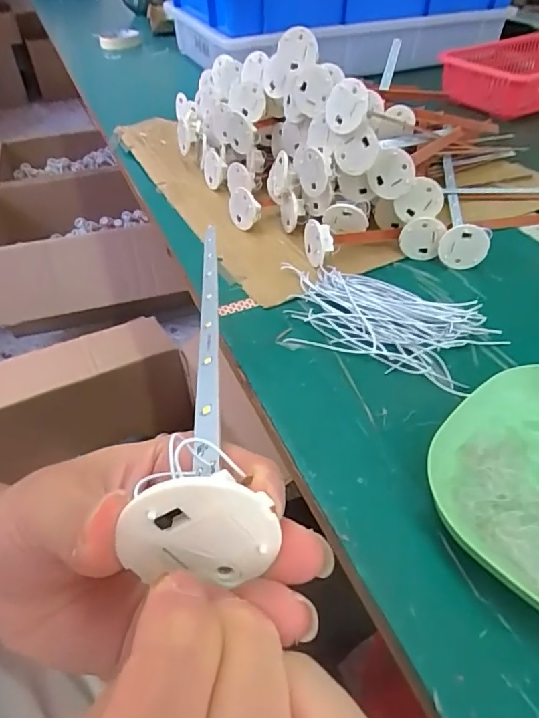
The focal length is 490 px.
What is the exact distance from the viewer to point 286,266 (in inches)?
16.64

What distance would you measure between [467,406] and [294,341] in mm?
132

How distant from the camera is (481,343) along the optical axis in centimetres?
35.1

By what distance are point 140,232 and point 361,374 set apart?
46.29 inches

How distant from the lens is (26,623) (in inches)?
6.58

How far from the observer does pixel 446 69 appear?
82.4cm

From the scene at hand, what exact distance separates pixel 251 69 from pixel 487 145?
296mm

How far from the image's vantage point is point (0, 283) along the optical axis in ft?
4.689

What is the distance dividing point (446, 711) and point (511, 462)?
0.131 metres

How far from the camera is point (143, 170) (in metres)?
0.607

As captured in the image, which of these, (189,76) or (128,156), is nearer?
(128,156)

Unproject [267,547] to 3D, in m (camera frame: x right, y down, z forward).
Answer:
(-0.001, 0.045, 0.118)

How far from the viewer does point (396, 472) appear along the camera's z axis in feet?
0.923

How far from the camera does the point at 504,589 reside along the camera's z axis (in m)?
0.227

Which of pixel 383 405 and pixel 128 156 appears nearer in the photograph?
pixel 383 405

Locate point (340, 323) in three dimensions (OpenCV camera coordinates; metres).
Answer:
(0.053, -0.026, 0.373)

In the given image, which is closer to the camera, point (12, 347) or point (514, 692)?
point (514, 692)

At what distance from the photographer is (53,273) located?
4.713ft

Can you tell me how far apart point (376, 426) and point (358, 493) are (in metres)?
0.048

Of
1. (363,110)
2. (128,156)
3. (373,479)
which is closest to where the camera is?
(373,479)

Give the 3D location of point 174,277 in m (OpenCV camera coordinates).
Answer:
(-0.271, -0.233, 1.403)

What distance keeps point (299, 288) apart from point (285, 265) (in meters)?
0.028

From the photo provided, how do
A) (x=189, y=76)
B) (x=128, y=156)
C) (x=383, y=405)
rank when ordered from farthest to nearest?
(x=189, y=76) → (x=128, y=156) → (x=383, y=405)
